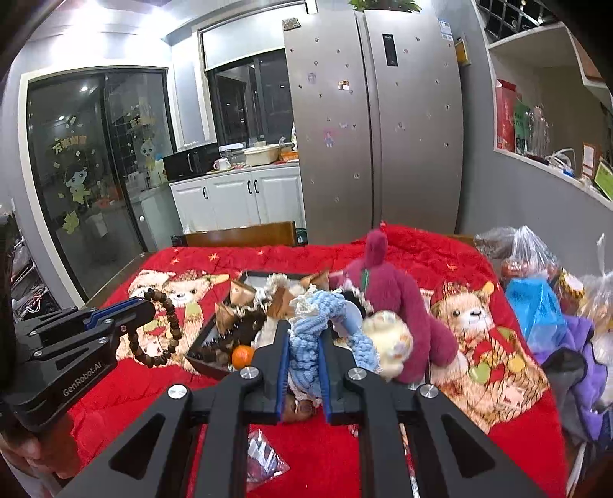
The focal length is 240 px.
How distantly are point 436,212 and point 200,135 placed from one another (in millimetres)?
2167

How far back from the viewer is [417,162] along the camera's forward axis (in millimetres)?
1021

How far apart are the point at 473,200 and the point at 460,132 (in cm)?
36.7

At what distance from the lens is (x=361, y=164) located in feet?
3.662

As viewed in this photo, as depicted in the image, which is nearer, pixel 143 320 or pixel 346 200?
pixel 143 320

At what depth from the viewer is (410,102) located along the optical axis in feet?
2.821

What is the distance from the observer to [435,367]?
0.256m

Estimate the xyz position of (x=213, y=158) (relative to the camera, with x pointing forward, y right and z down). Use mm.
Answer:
(1887, -801, -970)

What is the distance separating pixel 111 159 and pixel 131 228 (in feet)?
2.117

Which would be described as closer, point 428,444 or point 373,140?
point 428,444

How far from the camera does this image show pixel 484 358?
239 millimetres

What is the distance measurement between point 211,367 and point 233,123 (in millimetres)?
2327

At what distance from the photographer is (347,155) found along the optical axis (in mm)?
1103

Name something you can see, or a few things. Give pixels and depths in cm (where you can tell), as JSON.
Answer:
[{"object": "tangerine", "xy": [242, 355], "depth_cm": 27.5}, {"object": "blue knitted rope toy", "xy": [307, 345]}, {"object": "brown figurine", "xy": [301, 408], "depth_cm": 22.6}]

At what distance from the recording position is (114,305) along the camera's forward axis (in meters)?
0.135

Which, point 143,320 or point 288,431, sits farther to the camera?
point 288,431

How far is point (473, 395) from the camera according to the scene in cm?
20.6

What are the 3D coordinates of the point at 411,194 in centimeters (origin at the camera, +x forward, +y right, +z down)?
(112.0, 58.5, -37.5)
